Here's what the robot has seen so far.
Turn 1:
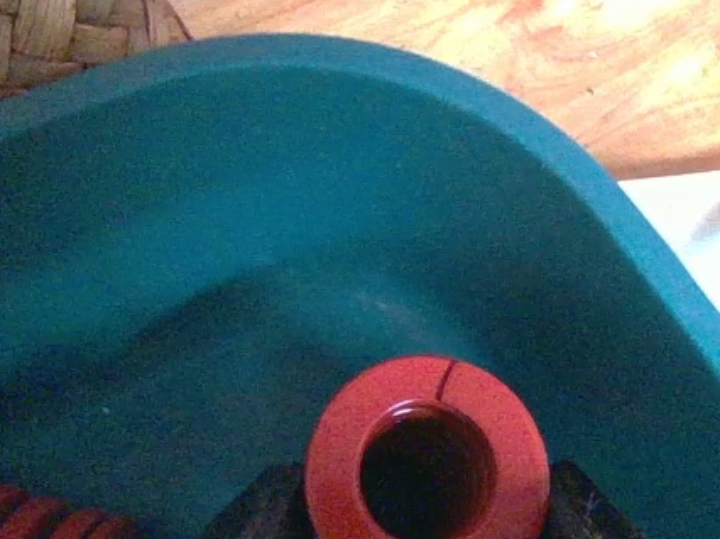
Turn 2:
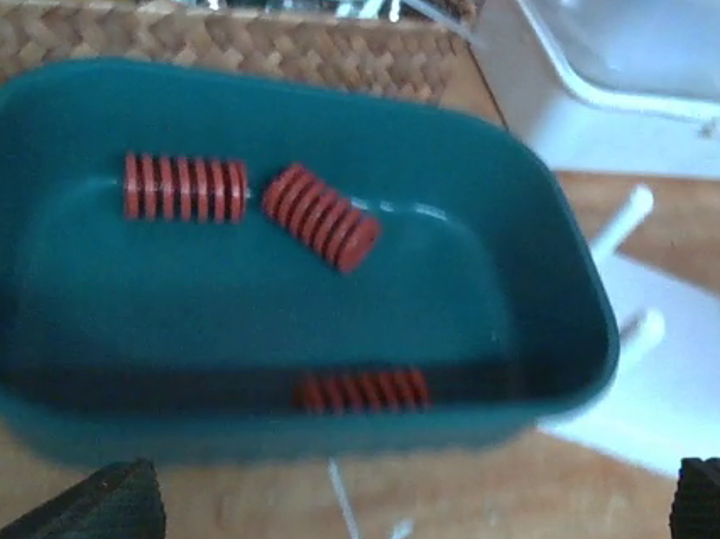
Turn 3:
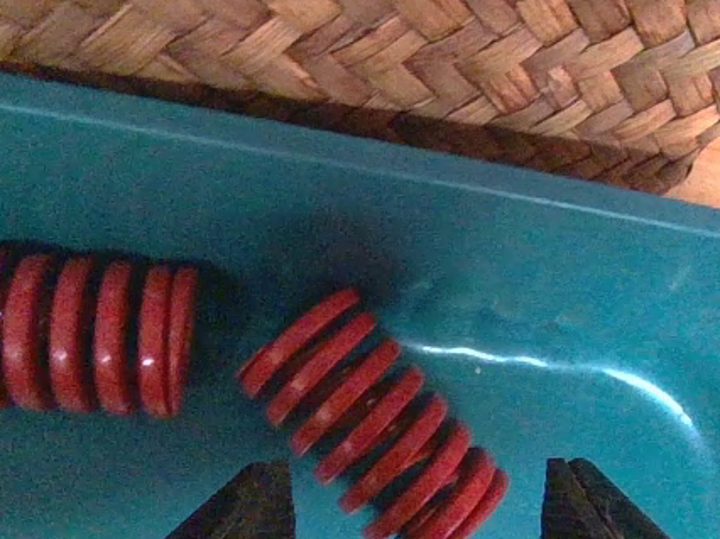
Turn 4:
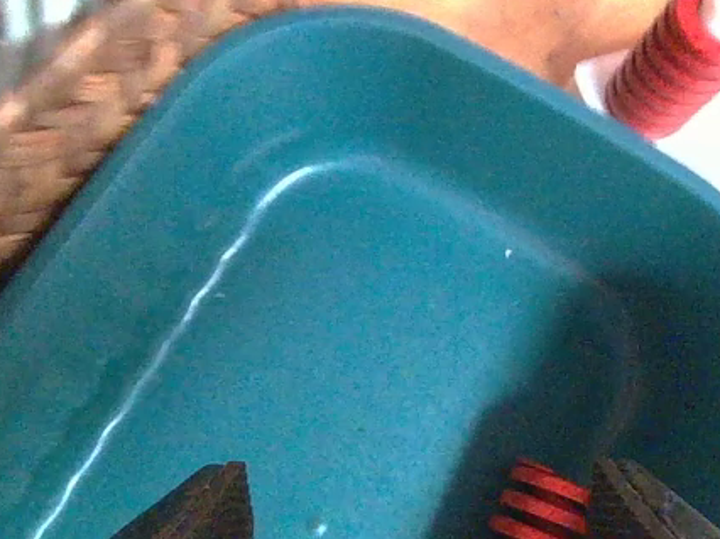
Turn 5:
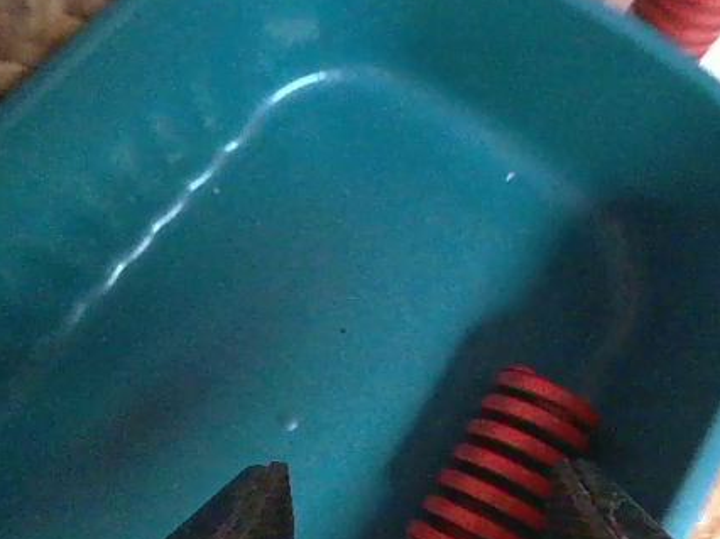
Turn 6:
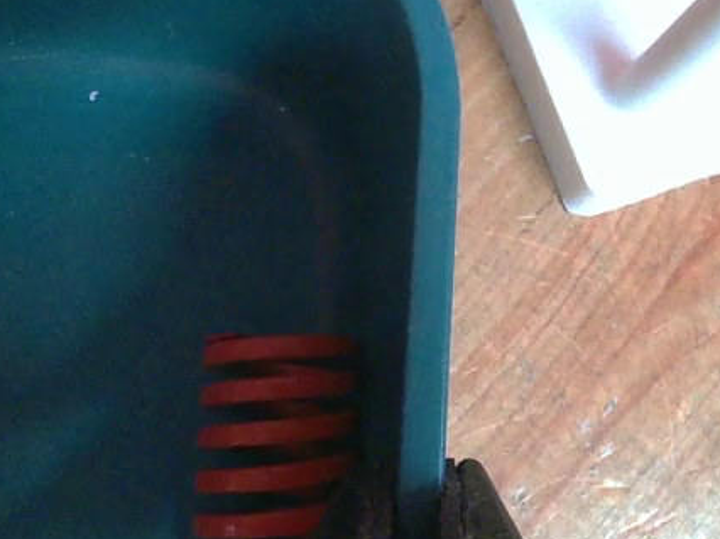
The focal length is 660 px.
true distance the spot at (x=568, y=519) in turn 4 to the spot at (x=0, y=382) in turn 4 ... 14 cm.
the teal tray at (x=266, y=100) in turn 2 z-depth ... 30 cm.
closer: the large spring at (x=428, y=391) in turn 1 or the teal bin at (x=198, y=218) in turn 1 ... The large spring.
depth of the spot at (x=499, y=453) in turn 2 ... 29 cm.
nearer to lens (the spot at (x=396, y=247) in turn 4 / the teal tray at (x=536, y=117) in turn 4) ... The teal tray at (x=536, y=117) in turn 4.
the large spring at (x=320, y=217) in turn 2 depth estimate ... 31 cm.
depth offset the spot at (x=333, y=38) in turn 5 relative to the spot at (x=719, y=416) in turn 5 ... 8 cm.
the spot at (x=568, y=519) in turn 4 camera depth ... 17 cm.
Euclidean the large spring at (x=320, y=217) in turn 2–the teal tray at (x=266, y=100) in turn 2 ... 6 cm.
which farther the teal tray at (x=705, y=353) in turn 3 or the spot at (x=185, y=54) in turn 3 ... The teal tray at (x=705, y=353) in turn 3.
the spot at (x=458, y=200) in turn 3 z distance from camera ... 10 cm.
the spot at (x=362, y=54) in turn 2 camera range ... 32 cm.
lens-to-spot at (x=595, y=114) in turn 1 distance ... 16 cm.
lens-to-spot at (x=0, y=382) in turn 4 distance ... 15 cm.
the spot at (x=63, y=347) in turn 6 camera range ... 13 cm.
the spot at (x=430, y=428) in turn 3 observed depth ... 12 cm.
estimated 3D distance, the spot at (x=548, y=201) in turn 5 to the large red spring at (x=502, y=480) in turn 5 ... 9 cm.
